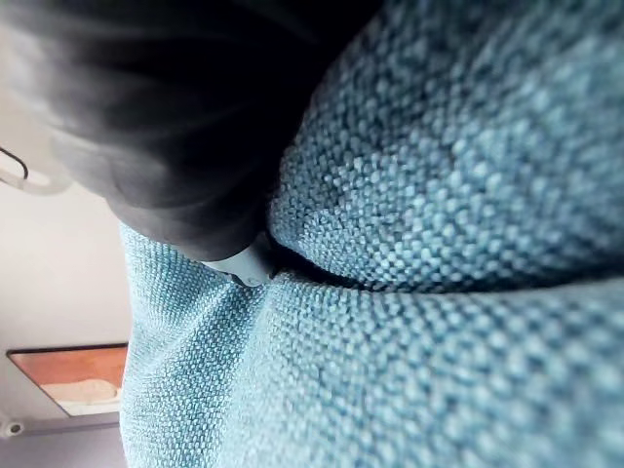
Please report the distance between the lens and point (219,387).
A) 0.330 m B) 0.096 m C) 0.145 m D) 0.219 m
B) 0.096 m

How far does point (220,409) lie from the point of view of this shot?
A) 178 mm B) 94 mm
B) 94 mm

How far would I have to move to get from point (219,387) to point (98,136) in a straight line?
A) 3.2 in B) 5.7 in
A) 3.2 in

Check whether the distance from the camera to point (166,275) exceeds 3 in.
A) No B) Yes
B) Yes

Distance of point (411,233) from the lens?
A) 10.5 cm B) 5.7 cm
B) 5.7 cm

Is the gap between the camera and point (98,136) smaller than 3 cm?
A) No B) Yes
A) No

